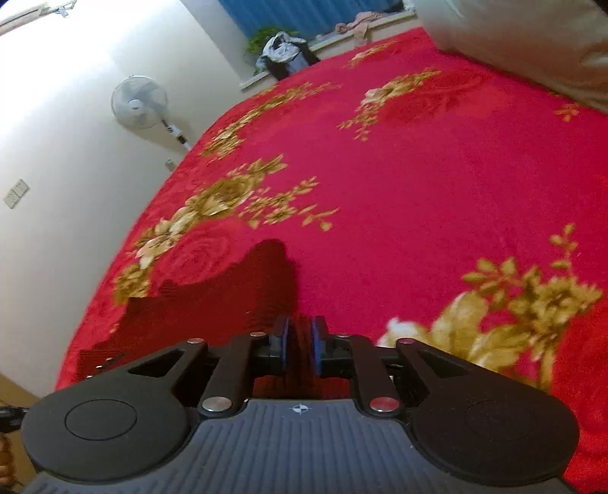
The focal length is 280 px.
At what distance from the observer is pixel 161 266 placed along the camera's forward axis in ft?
1.753

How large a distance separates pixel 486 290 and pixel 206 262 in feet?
1.286

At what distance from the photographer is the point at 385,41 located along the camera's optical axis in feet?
3.123

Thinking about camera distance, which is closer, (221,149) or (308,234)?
(308,234)

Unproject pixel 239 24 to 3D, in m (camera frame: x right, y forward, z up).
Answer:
(-0.543, 1.864, 2.034)

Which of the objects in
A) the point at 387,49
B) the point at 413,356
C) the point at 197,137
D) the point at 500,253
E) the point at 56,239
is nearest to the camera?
the point at 413,356

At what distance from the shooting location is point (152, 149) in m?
1.927

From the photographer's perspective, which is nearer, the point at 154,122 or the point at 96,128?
the point at 96,128

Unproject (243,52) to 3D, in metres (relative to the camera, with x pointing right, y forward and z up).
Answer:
(-0.459, 1.845, 1.634)

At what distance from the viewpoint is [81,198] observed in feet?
4.452

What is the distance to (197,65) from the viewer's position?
1619 millimetres

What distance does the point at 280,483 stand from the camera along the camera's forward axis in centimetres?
3.6

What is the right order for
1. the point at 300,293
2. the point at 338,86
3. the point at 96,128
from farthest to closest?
the point at 96,128 > the point at 338,86 > the point at 300,293

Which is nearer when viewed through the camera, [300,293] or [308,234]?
[300,293]

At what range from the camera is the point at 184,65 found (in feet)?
5.260

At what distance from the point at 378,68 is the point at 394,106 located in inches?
14.48

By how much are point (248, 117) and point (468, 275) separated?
105.1 centimetres

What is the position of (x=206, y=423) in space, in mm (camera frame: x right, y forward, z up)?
(-20, 50, -36)

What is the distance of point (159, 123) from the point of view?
183.4cm

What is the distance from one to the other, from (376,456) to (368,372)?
31mm

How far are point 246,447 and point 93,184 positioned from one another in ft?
6.546

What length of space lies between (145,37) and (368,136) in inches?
82.38

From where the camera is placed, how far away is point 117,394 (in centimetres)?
5.2
